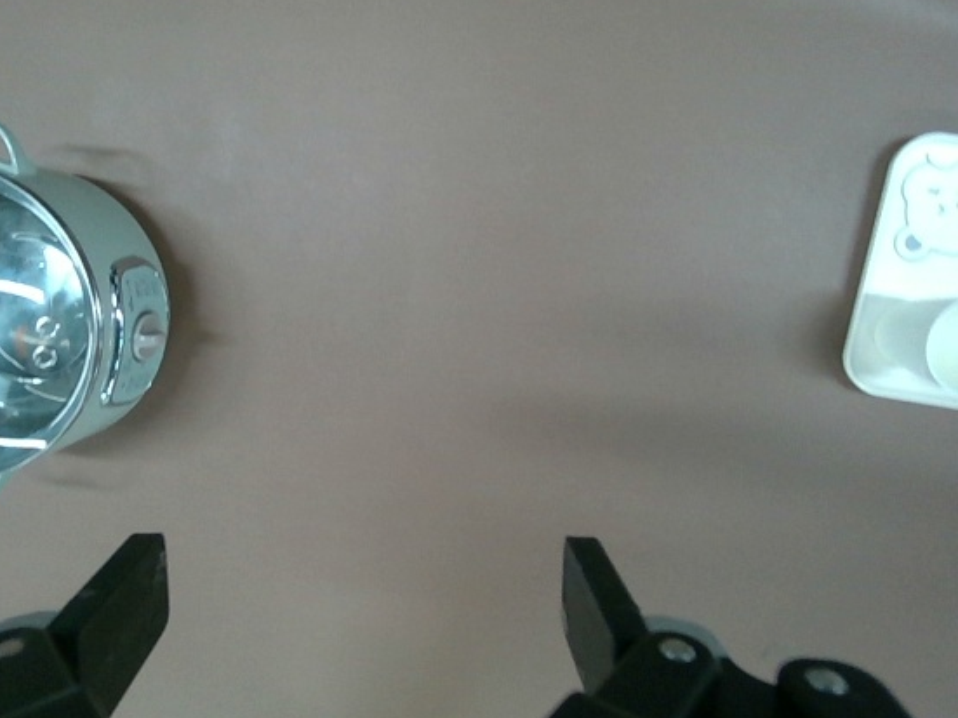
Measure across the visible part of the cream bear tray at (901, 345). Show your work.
True span ≈ 20.8 cm
Edge pixels: (900, 152), (900, 398)
Apparent span = 398 − 152 = 246 px
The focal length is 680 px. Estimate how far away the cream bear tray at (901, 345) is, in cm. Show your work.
Distance from the camera = focal length × true span / apparent span = 680 × 20.8 / 246 = 57.5 cm
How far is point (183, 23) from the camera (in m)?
0.596
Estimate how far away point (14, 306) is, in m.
0.580
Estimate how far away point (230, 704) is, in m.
0.665
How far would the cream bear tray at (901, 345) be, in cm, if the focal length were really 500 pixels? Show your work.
Distance from the camera = focal length × true span / apparent span = 500 × 20.8 / 246 = 42.3 cm
